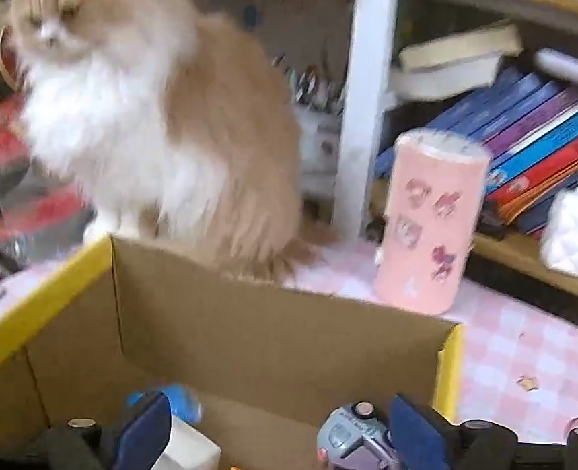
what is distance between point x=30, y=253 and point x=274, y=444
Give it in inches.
13.8 in

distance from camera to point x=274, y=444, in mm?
324 mm

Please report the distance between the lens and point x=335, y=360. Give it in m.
0.305 m

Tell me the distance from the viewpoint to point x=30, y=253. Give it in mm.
501 mm

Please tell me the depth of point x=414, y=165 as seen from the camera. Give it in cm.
42.3 cm

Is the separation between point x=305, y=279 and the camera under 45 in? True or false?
True

